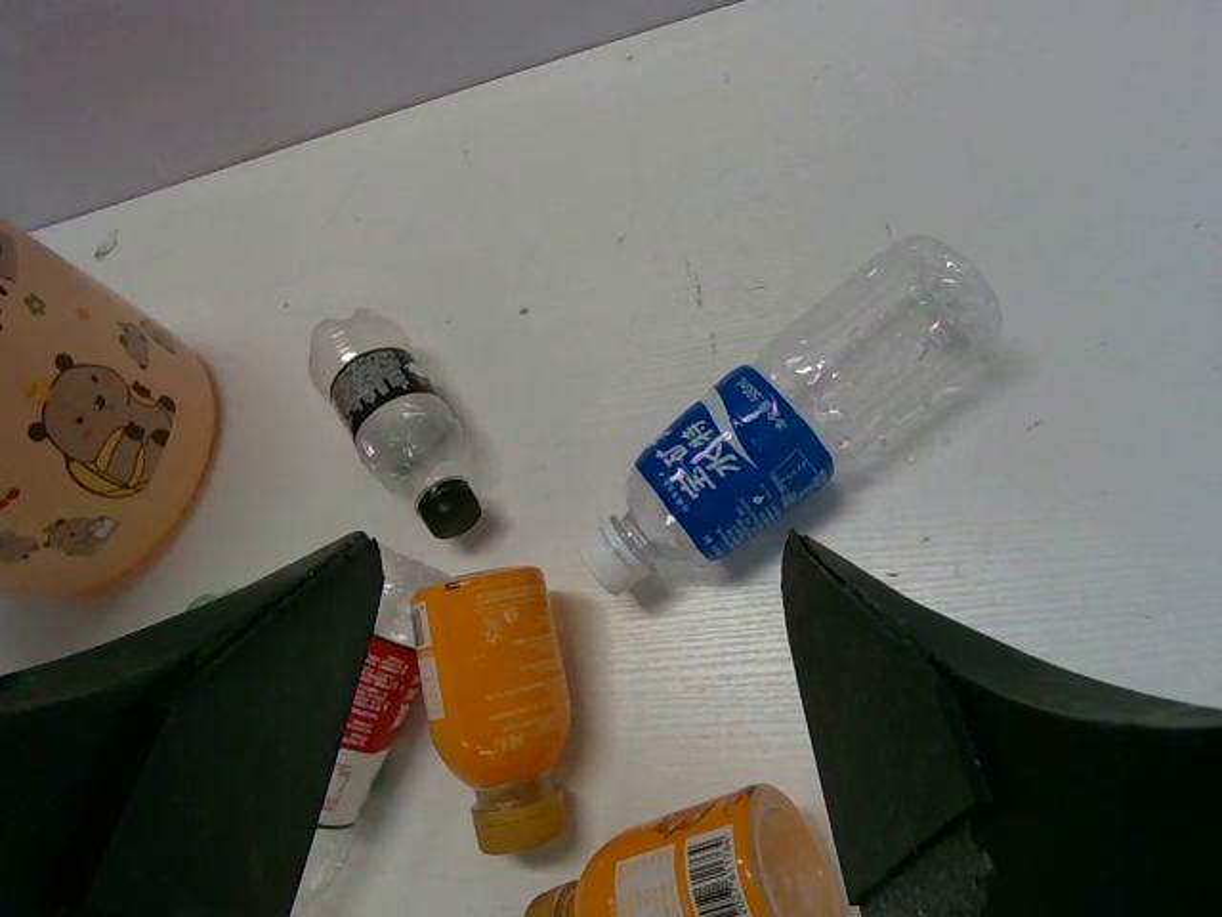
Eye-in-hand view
(1) longest dimension the blue-labelled bottle located at (902, 339)
Give it in cm.
Solution: Measured end to end, the blue-labelled bottle located at (902, 339) is approximately 20.9 cm.
(2) Bigger in real life: the orange bottle located at (493, 686) or the white cap located at (617, 568)?
Solution: Judging true size, the larger of the orange bottle located at (493, 686) and the white cap located at (617, 568) is the orange bottle.
(3) The blue-labelled bottle located at (902, 339) — how wide is it in reality, in cm?
Solution: The span of the blue-labelled bottle located at (902, 339) from edge to edge is 6.1 cm.
(4) Jaw opening for the orange bottle located at (493, 686), in cm?
Solution: The real-world width of the orange bottle located at (493, 686) is close to 6.0 cm.
(5) open gripper how much for the white cap located at (617, 568), in cm?
Solution: For the white cap located at (617, 568), the width is 2.1 cm.
(6) How far into the scene is the orange bottle located at (493, 686), counting from the camera, in cm?
Solution: In this image, the depth of the orange bottle located at (493, 686) is roughly 31.6 cm.
